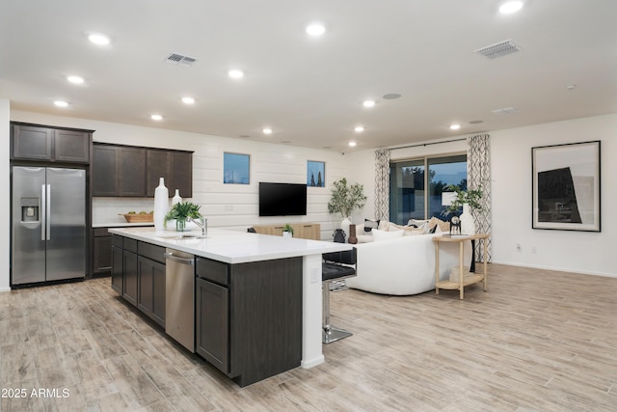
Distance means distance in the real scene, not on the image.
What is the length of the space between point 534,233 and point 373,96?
4.46m

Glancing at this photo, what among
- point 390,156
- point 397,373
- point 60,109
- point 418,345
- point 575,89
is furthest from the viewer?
point 390,156

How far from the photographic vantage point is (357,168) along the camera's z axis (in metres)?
10.2

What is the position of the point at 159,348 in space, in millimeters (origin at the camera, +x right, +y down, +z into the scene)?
(-1280, 1226, 3090)

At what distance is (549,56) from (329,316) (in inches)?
135

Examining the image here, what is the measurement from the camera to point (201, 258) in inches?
105

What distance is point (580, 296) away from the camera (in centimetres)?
479

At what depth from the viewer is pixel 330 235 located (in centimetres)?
1016

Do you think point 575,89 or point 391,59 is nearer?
point 391,59

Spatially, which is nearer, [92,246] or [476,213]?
[92,246]

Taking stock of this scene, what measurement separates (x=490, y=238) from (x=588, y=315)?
143 inches

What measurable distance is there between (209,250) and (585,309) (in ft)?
14.4

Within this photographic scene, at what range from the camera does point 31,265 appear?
5.38 meters

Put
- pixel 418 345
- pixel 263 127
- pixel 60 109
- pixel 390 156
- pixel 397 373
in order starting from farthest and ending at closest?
pixel 390 156 > pixel 263 127 > pixel 60 109 > pixel 418 345 > pixel 397 373

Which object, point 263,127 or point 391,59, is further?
point 263,127

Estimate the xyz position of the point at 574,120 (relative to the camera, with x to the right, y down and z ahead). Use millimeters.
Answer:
(4718, -1524, 6387)

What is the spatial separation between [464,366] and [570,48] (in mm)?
3113

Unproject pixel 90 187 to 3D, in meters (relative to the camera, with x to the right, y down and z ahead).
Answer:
(-3.61, -0.30, 5.95)

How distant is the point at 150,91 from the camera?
4750 mm

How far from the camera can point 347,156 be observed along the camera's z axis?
34.4ft

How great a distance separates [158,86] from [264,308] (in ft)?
11.2

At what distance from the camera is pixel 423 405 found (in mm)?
2211

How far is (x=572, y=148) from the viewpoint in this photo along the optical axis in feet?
21.0
